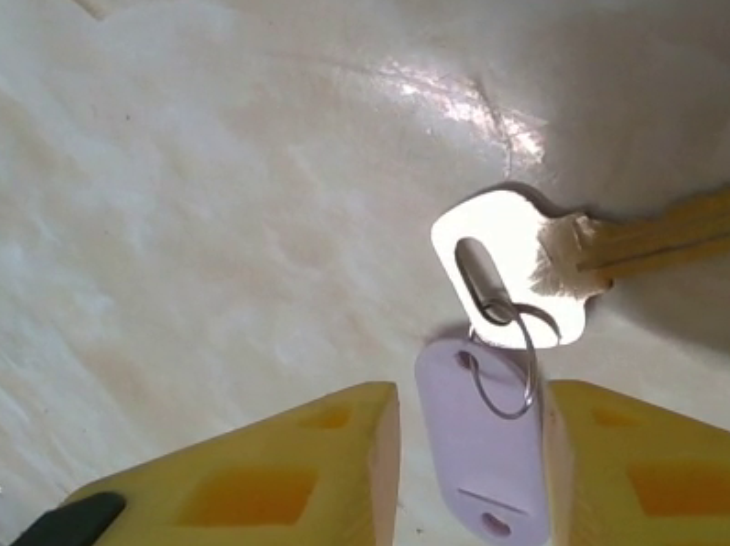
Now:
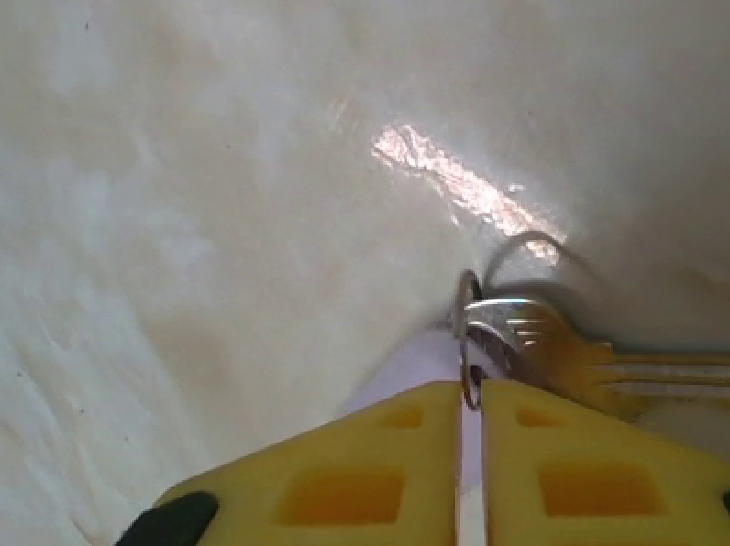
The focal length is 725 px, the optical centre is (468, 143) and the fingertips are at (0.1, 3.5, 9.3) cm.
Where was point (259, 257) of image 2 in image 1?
[147, 309]
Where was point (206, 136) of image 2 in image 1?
[87, 223]
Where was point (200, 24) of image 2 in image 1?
[62, 143]
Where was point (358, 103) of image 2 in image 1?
[191, 211]
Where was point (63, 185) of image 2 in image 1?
out of view
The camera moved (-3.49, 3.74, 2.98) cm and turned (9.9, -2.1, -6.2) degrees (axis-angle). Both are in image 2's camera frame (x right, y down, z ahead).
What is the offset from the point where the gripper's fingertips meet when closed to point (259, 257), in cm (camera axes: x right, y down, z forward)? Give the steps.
Match in image 1: (147, 309)
Lens distortion: small
With the camera's turn undone = (147, 309) rotated by (-9.9, 2.1, 6.2) degrees = (139, 407)
Shift in y = 407 - 257 = 150 px
Pixels from centre = 407 - 143 = 264 px
Depth = (focal length · move down - pixels from centre · move ahead) / shift = (725 · 3.74 - 264 · 2.98) / 150 = (2711.5 - 786.72) / 150 = 1924.78 / 150 = 12.8 cm
Right of the camera = (x - centre x) · depth / focal length = (259 - 468) · 12.8 / 725 = -3.7 cm
Down from the camera = (y - centre y) · depth / focal length = (257 - 143) · 12.8 / 725 = 2.0 cm
From the fingertips = (right, down, depth) - fingertips = (-3.7, 2.0, 12.8) - (0.1, 3.5, 9.3) = (-3.8, -1.5, 3.5) cm
Between the fingers? no
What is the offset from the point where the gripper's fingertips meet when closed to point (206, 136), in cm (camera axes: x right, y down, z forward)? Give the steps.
Match in image 1: (87, 223)
Lens distortion: small
With the camera's turn undone = (87, 223) rotated by (-9.9, 2.1, 6.2) degrees = (96, 309)
Shift in y = 309 - 136 = 173 px
Pixels from centre = 309 - 143 = 166 px
Depth = (focal length · move down - pixels from centre · move ahead) / shift = (725 · 3.74 - 166 · 2.98) / 173 = (2711.5 - 494.68) / 173 = 2216.82 / 173 = 12.8 cm
Right of the camera = (x - centre x) · depth / focal length = (206 - 468) · 12.8 / 725 = -4.6 cm
Down from the camera = (y - centre y) · depth / focal length = (136 - 143) · 12.8 / 725 = -0.1 cm
From the fingertips = (right, down, depth) - fingertips = (-4.6, -0.1, 12.8) - (0.1, 3.5, 9.3) = (-4.7, -3.6, 3.5) cm
Between the fingers? no
